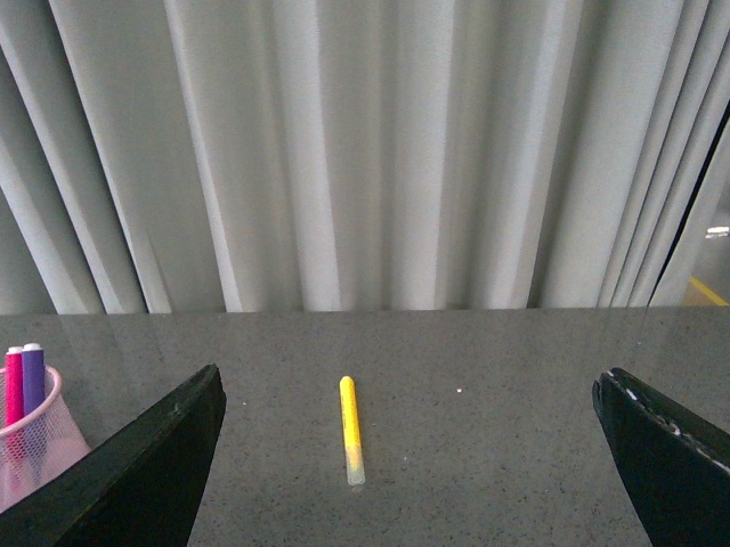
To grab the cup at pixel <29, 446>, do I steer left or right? Left
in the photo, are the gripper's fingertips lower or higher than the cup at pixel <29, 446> Higher
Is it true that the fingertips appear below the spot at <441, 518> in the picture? No
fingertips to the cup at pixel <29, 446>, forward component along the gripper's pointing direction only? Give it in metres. ~0.164 m
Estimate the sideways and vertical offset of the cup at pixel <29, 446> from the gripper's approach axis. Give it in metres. Left by 0.274 m and down by 0.222 m
